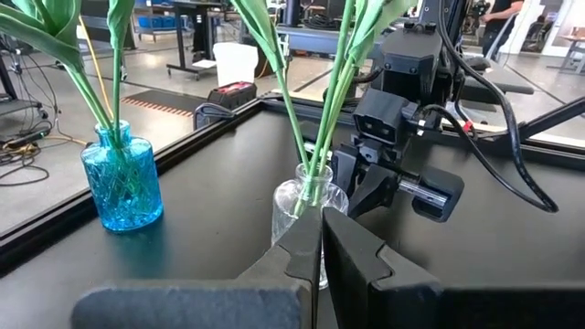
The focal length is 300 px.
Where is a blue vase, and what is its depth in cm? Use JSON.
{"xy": [119, 161], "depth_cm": 28.5}
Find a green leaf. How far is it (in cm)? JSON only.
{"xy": [114, 16], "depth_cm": 21.8}
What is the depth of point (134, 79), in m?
3.905
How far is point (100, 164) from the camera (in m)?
0.277
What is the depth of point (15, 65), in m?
3.060
